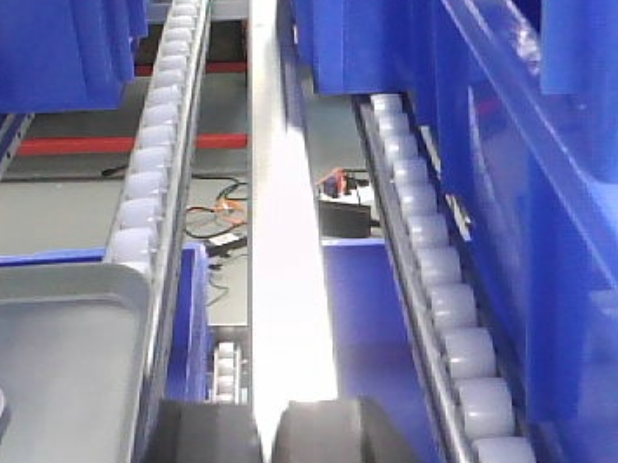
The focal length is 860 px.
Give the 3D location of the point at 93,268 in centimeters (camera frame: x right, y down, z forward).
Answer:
(-10.6, 1.8, 41.9)

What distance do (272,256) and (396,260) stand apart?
0.337 ft

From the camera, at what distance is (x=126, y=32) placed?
24.66 inches

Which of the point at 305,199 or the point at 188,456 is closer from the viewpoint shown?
the point at 188,456

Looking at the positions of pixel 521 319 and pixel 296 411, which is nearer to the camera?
pixel 296 411

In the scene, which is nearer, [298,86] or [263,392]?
[263,392]

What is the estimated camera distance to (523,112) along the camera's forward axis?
0.27 metres

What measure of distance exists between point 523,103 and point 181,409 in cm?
19.6

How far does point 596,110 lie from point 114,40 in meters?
0.46

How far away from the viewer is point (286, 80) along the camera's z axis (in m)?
0.63

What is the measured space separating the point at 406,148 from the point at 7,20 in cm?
29.1

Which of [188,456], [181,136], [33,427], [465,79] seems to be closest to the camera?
[188,456]

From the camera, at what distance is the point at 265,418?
0.37m

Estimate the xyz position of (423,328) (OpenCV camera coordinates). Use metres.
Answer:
(0.059, 0.050, 0.449)

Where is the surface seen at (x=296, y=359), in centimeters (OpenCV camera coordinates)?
(-0.5, 5.7, 38.3)

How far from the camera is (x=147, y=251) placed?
0.48 metres

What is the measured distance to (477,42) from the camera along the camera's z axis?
0.33 m

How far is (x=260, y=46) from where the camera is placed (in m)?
0.67

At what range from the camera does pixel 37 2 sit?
1.925 ft

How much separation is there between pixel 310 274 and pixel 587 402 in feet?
0.54

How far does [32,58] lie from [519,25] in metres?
0.40

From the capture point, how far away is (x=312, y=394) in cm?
37.5

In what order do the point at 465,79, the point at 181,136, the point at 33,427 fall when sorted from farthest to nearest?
the point at 181,136 > the point at 465,79 > the point at 33,427
